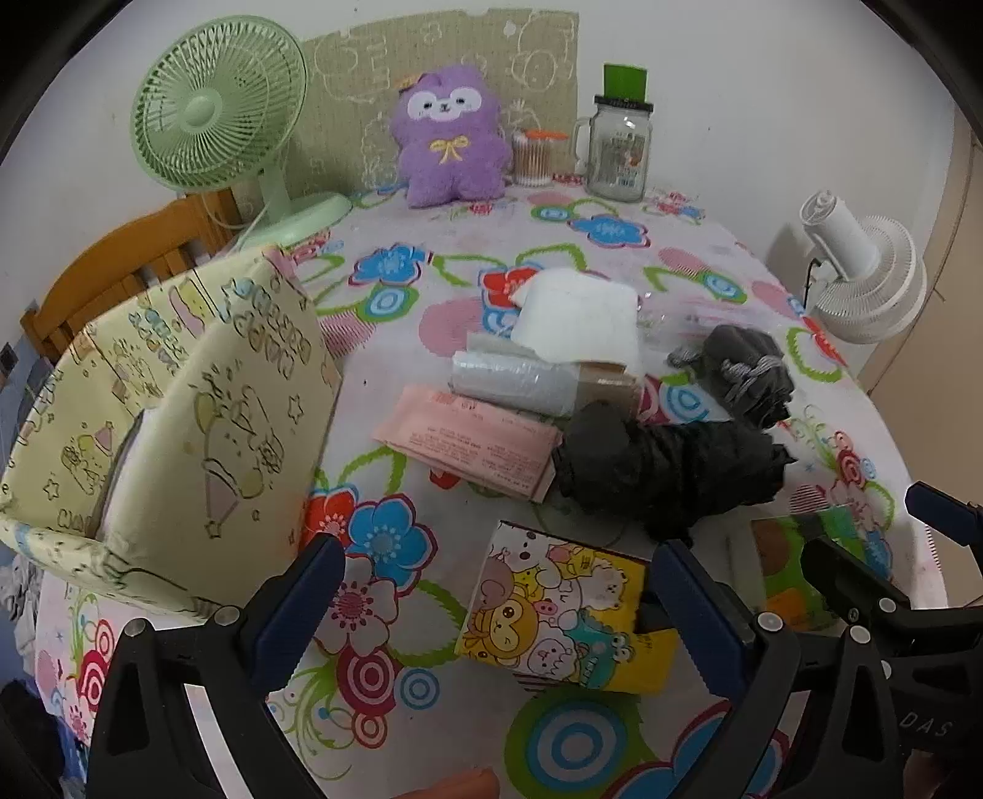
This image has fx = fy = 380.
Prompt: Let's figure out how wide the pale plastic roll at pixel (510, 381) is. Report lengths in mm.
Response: 25 mm

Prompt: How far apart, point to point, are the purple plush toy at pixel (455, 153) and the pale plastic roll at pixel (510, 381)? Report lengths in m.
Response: 0.345 m

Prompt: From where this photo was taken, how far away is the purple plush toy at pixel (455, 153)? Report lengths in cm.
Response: 35.3 cm

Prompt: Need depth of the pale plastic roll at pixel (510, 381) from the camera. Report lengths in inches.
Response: 7.3 in

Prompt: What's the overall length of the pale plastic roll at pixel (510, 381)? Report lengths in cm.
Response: 6.3 cm

